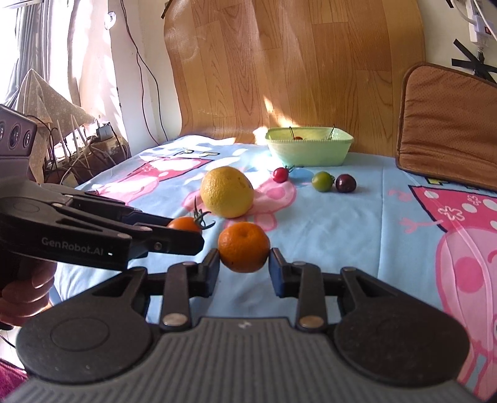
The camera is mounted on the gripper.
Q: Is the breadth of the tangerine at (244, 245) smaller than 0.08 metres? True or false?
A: True
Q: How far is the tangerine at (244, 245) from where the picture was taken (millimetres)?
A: About 138 millimetres
